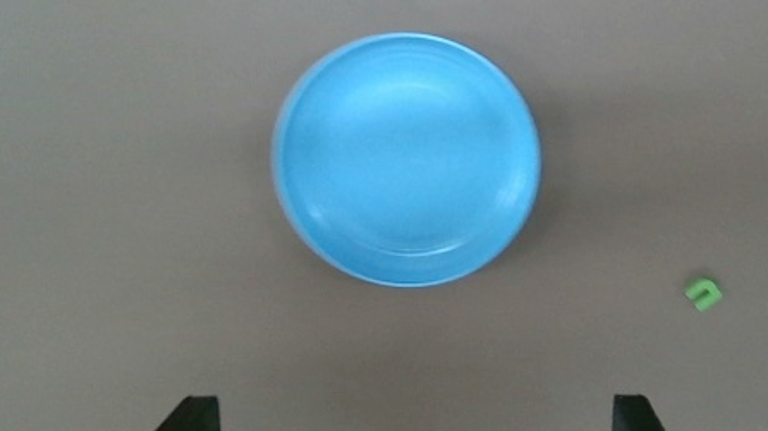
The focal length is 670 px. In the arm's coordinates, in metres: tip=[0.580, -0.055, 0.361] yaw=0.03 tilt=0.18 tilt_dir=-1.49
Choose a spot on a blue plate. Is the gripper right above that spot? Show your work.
Blue plate: at (408, 143)
Where the gripper would land: (441, 117)
Offset right in the picture ≈ -0.028 m
Offset up in the picture ≈ -0.019 m
Picture right, in the arm's axes = (cos(yaw), sin(yaw)) = (cos(0.03), sin(0.03)) = (1.000, 0.030)
Picture up, in the arm's axes = (-sin(yaw), cos(yaw)) = (-0.030, 1.000)
Move = offset right × picture right + offset up × picture up = -0.028 × (1.000, 0.030) + (-0.019) × (-0.030, 1.000) = (-0.027, -0.020) m
New position = tip + move = (0.580, -0.055) + (-0.027, -0.020) = (0.553, -0.075) m
Distance to move = √((-0.027)² + (-0.020)²) = 0.034 m
Lined up (within 0.02 m)? 0.034 ≥ 0.02, so no
